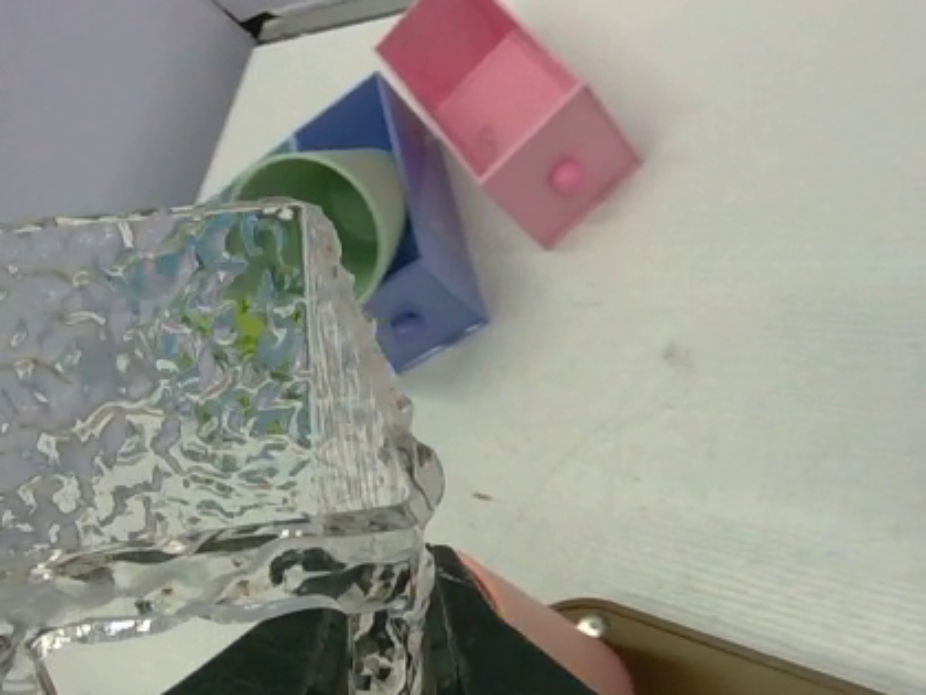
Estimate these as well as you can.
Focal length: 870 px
breadth of the pink bin @ (543, 148): 8.2 centimetres
depth of the green cup @ (380, 215): 44.3 centimetres
